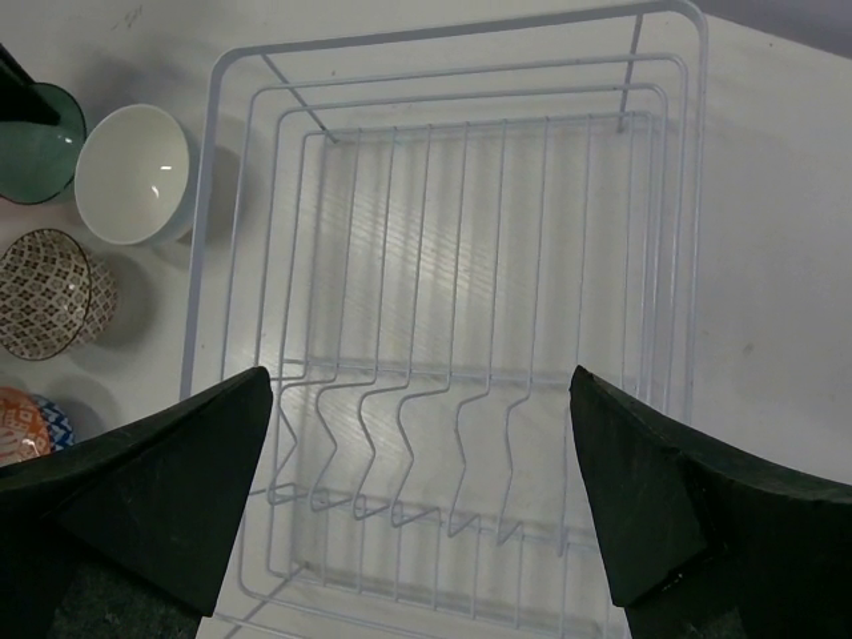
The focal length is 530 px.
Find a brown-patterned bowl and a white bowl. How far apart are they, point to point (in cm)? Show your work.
Brown-patterned bowl: pixel (57, 289), depth ≈ 49.8 cm
White bowl: pixel (131, 180), depth ≈ 46.9 cm
Offset in the image plane ≈ 13.1 cm
Depth offset = 49.8 − 46.9 = 2.9 cm
Straight-line distance = √(offset in the image plane² + depth offset²) = √(13.1² + 2.9²) = 13.4 cm
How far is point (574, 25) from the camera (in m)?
0.403
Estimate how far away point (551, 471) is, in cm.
38.2
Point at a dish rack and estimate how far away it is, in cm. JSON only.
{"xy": [459, 222], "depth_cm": 41.5}
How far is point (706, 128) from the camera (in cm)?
37.2
